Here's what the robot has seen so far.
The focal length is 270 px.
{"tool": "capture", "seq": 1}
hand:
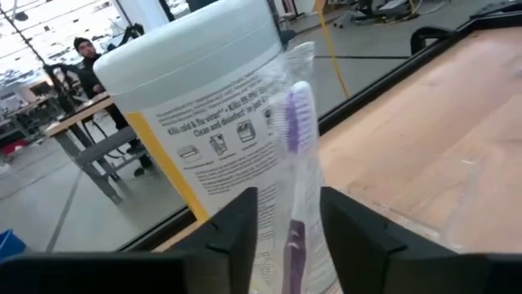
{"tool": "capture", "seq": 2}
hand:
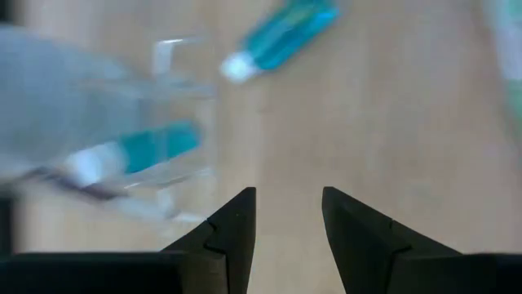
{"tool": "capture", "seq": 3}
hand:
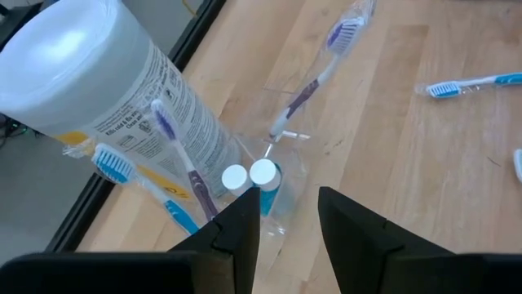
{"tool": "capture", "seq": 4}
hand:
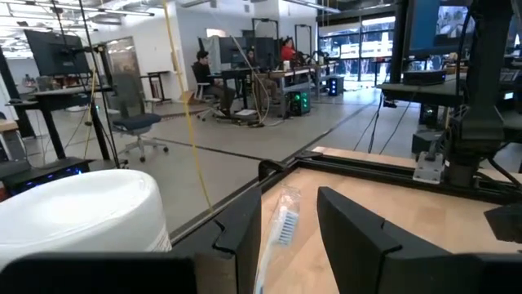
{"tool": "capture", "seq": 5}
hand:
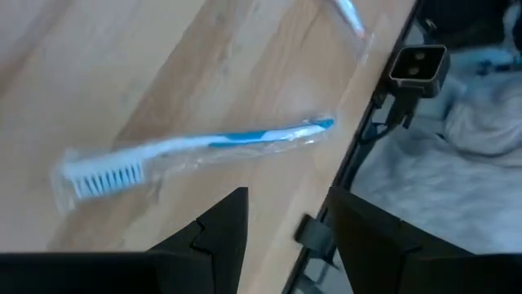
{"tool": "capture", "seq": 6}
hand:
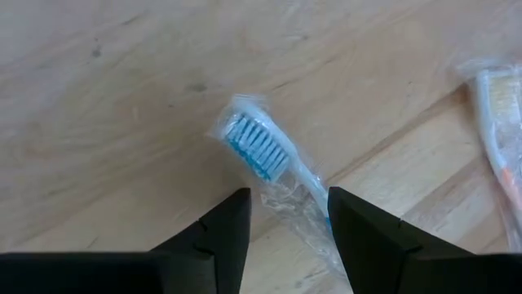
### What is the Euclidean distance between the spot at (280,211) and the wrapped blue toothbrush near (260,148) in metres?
0.03

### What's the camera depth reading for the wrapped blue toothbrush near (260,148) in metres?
0.10

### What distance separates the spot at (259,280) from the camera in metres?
0.11

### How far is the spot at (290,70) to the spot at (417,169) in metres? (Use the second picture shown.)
0.12

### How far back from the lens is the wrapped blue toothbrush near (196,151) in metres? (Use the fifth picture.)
0.15

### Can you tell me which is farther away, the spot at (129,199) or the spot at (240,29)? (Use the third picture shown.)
spot at (240,29)

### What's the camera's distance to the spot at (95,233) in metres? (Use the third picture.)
0.36

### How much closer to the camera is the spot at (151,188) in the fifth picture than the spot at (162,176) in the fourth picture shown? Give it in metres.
2.70

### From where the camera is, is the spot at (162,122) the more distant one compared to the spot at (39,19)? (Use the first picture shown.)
nope

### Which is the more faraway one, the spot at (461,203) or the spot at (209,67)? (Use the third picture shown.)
spot at (209,67)

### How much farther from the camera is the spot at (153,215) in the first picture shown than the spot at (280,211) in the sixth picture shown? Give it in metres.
1.90

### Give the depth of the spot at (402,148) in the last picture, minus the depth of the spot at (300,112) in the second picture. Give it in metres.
-0.09

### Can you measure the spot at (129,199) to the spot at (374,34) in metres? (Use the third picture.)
0.41

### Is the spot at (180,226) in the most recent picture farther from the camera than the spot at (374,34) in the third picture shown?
nope

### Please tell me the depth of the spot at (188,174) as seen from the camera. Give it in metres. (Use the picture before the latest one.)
0.15

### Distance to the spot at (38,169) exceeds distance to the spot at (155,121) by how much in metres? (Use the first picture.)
4.37

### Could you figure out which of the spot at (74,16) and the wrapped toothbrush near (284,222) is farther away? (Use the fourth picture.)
spot at (74,16)

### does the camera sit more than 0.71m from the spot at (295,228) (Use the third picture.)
nope

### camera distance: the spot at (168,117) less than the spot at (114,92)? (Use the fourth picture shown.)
nope

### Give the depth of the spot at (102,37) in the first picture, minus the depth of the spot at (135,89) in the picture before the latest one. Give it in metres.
3.92

